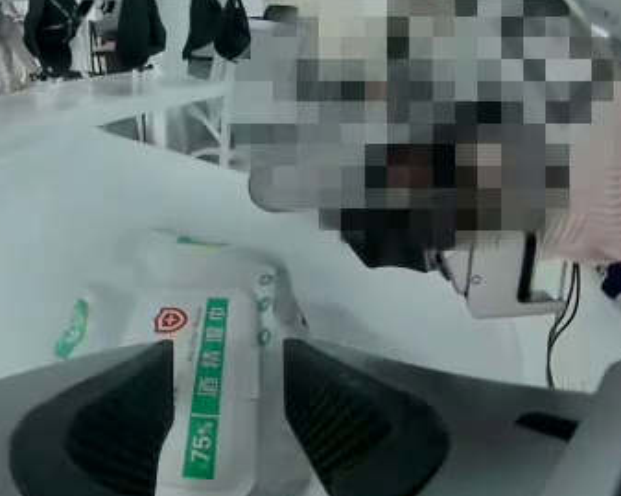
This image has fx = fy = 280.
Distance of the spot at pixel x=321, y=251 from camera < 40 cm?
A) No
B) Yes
B
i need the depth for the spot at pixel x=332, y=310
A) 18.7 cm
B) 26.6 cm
A
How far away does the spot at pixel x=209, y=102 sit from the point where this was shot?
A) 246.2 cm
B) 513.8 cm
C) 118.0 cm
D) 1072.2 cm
C
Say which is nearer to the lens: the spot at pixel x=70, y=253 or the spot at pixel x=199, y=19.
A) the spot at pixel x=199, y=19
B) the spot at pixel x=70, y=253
B
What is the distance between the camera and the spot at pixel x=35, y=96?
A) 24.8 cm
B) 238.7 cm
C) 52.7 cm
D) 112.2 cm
C
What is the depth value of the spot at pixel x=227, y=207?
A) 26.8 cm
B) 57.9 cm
A
